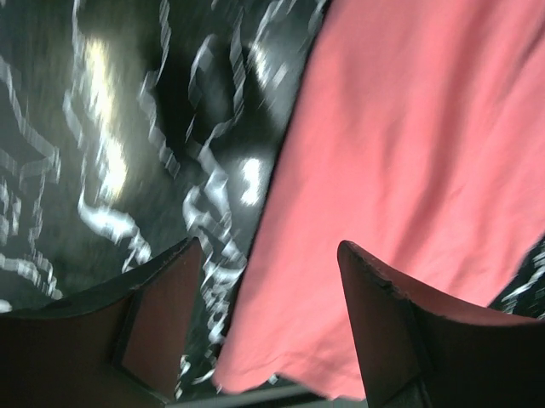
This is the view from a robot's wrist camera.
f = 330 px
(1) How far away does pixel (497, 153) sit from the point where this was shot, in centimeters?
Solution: It's roughly 21.3 centimeters from the lens.
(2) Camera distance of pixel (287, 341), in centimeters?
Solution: The depth is 24.9 centimeters.
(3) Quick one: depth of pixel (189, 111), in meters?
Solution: Depth: 0.166 meters.
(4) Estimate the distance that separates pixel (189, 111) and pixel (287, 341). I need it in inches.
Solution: About 7.0 inches.
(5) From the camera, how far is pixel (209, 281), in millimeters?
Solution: About 222 millimeters.
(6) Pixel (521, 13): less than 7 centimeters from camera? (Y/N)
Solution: N
